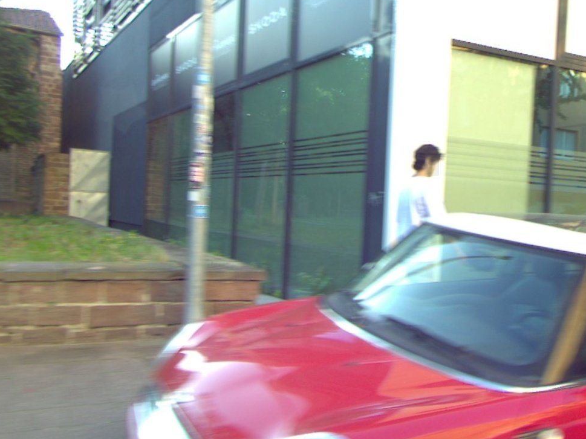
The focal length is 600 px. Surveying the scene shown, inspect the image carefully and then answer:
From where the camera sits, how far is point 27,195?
18788 mm

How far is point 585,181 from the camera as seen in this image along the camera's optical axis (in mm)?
26402

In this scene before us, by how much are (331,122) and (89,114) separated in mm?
8421

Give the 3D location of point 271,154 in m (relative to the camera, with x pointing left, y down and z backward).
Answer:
(0.57, -1.75, -16.71)

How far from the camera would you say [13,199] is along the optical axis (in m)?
18.6

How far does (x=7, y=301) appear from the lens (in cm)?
496

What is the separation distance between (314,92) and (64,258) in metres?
10.6

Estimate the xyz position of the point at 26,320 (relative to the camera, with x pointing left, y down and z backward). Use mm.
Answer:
(2165, 796, -5018)

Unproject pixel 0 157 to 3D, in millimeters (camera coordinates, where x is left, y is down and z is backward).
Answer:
(8718, -1785, -18489)

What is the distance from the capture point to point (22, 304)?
5.09 m

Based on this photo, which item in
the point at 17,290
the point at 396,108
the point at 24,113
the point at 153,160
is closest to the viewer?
the point at 17,290

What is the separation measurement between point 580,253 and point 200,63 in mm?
3526

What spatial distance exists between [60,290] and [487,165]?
1907cm

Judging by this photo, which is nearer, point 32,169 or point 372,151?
point 372,151

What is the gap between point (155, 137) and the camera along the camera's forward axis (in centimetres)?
2058

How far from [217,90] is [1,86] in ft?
25.9

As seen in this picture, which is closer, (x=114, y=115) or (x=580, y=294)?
(x=580, y=294)

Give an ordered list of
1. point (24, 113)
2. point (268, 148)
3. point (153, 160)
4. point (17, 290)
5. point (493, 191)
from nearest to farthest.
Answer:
point (17, 290) → point (24, 113) → point (268, 148) → point (153, 160) → point (493, 191)

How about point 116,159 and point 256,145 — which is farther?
point 116,159

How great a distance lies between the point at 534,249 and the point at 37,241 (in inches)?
283

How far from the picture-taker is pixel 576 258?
2.22m

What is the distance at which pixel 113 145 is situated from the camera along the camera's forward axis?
16.8m

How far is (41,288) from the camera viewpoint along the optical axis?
16.7ft
